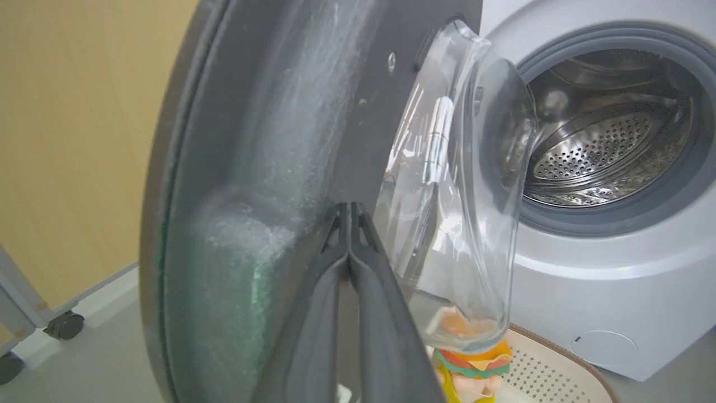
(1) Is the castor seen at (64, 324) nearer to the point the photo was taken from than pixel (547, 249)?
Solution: no
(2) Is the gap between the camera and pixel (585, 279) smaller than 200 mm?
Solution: no
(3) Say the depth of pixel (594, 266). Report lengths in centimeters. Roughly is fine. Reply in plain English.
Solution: The estimated depth of pixel (594, 266) from the camera is 49 cm.
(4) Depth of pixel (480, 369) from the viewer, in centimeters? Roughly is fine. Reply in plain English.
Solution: The distance from the camera to pixel (480, 369) is 45 cm.
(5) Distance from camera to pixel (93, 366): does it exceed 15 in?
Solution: yes
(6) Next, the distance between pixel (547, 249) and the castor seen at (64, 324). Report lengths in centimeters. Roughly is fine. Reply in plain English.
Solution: The actual distance between pixel (547, 249) and the castor seen at (64, 324) is close to 113 cm.
